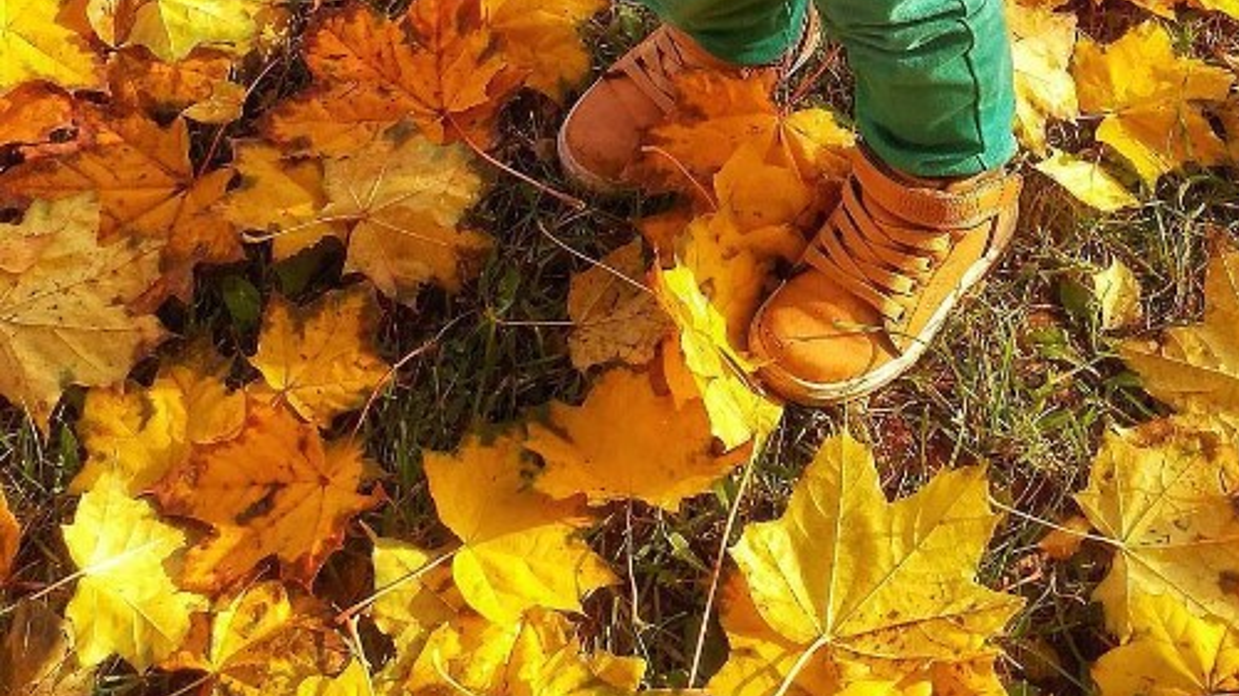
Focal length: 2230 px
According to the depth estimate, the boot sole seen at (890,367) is 102 centimeters from the camera.
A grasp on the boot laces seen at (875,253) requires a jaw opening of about 5 centimeters.
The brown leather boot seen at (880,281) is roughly 7 centimeters across.
